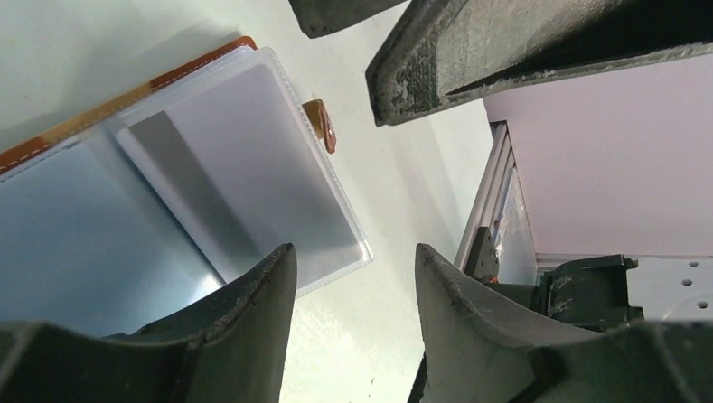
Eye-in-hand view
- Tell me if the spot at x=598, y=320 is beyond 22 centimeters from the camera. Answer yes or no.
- Yes
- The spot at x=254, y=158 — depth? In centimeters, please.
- About 14.4 centimeters
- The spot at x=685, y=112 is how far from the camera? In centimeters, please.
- About 48.1 centimeters
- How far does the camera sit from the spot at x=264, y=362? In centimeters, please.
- About 9.6 centimeters
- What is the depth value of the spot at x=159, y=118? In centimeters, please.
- About 12.9 centimeters
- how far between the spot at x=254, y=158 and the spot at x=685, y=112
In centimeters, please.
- About 57.1 centimeters
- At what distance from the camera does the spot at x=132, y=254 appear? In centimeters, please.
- About 12.0 centimeters
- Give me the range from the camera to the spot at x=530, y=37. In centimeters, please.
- About 7.6 centimeters
